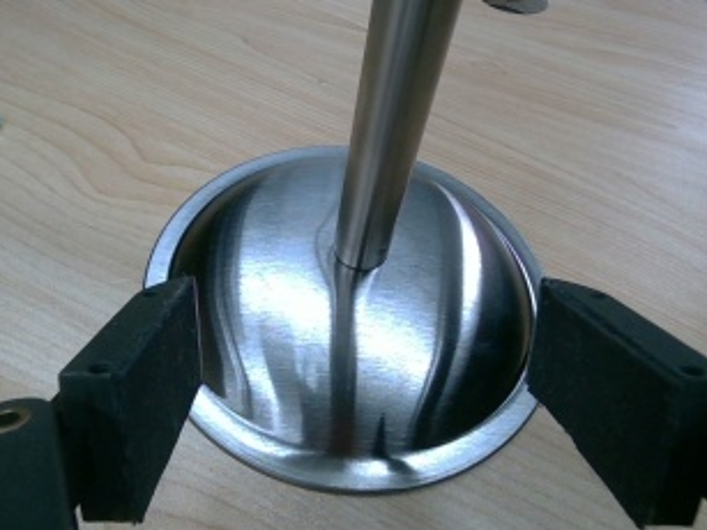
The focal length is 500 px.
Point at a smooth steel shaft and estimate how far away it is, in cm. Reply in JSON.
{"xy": [401, 102], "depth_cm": 11.5}
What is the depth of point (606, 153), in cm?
24.1
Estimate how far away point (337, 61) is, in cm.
27.2
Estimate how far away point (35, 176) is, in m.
0.204
